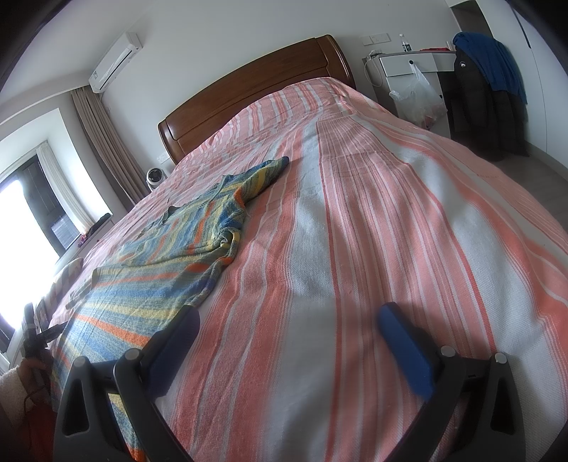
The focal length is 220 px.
Tell me: the spot at (x=283, y=296) or the white cabinet located at (x=408, y=78), which is nearer the camera? Answer: The spot at (x=283, y=296).
Is the spot at (x=371, y=403) nearer the camera than the spot at (x=325, y=67), or is it the reverse? Answer: The spot at (x=371, y=403).
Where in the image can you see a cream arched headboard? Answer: I can't find the cream arched headboard in this picture.
What's the distance between the spot at (x=381, y=79) and the spot at (x=146, y=146)? A rough figure will do. Answer: Approximately 95 inches.
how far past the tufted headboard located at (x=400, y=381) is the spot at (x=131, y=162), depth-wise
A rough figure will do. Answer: I don't see a tufted headboard.
Where in the image do you see the wooden headboard, and how far from the camera (in inches)? Answer: (x=256, y=85), 54 inches
